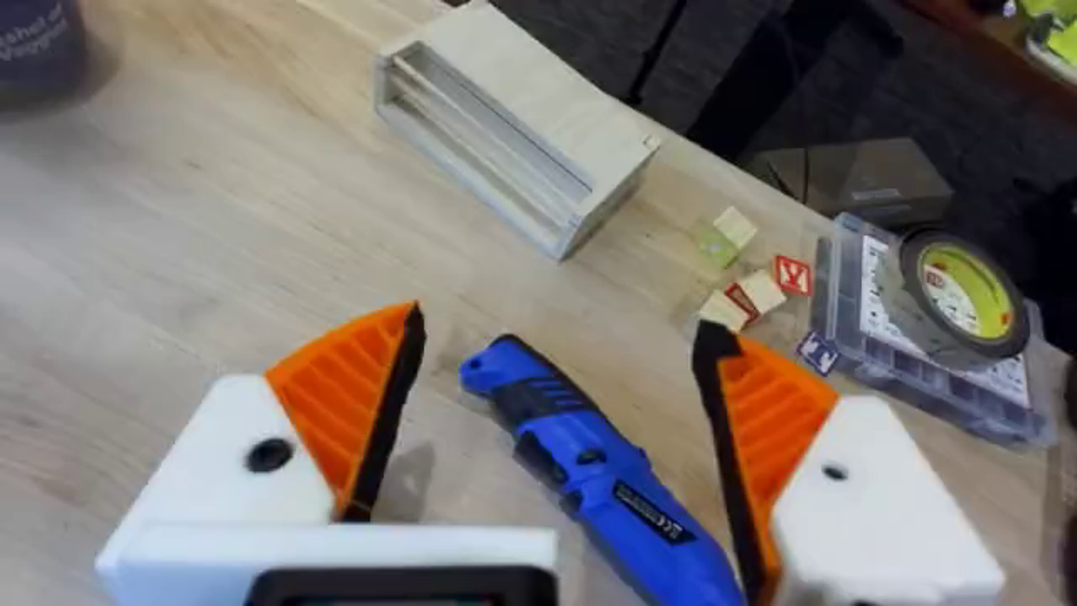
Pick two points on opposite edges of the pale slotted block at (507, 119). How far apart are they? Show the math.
True size: about 12.1 cm
Edges: (459, 181), (557, 56)
Size in the image = sqrt((557 - 459)^2 + (181 - 56)^2) = 159 px
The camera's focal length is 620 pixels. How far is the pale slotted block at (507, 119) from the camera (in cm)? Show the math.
Depth = focal length * true size / size in the image = 620 * 12.1 / 159 = 47.2 cm
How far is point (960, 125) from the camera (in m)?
2.363
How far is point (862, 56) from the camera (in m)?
2.406
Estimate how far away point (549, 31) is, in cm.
192.9
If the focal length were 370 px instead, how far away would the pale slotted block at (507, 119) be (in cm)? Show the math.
Depth = focal length * true size / size in the image = 370 * 12.1 / 159 = 28.2 cm
